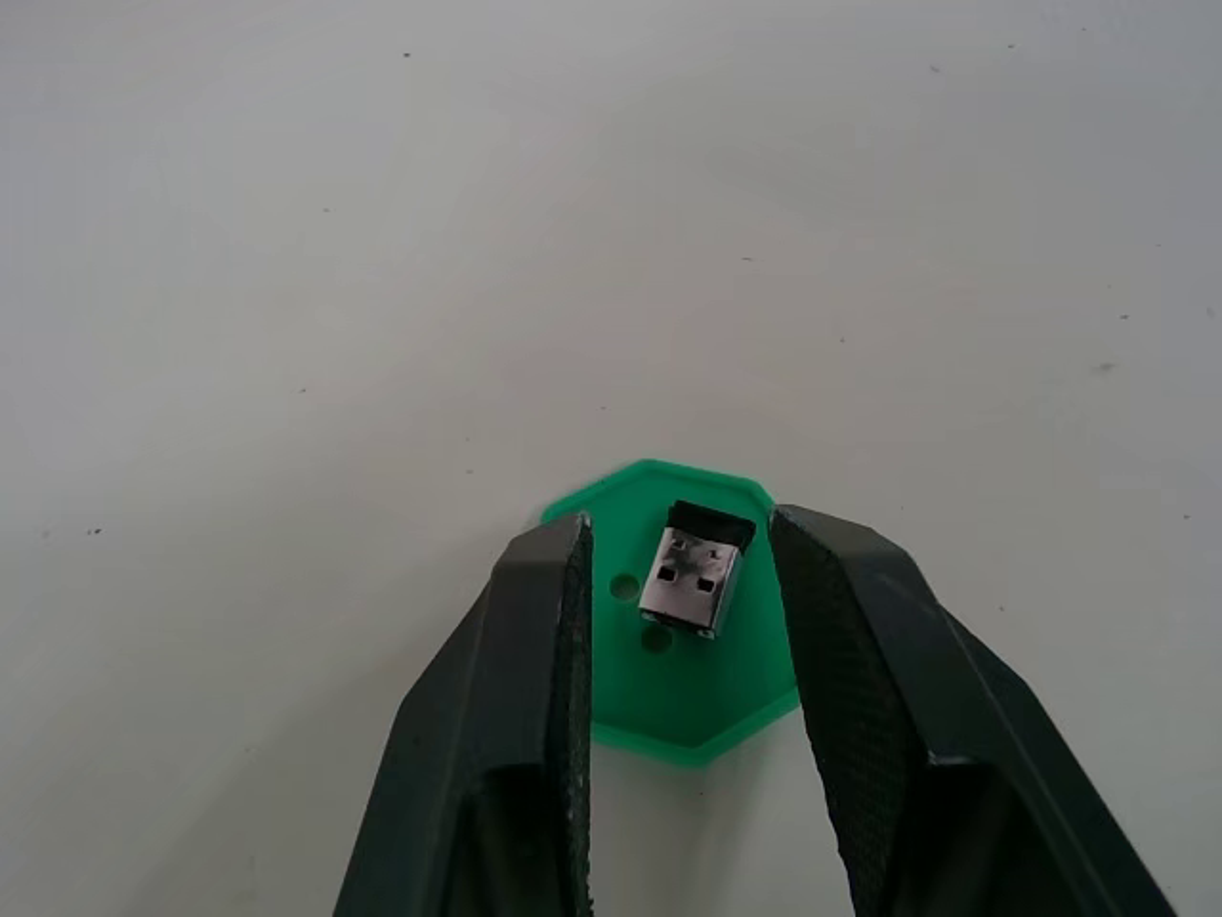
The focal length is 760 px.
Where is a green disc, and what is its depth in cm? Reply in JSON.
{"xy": [680, 696], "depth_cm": 11.1}
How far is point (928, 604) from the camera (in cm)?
7.0
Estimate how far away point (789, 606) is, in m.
0.10
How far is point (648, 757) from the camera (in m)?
0.11
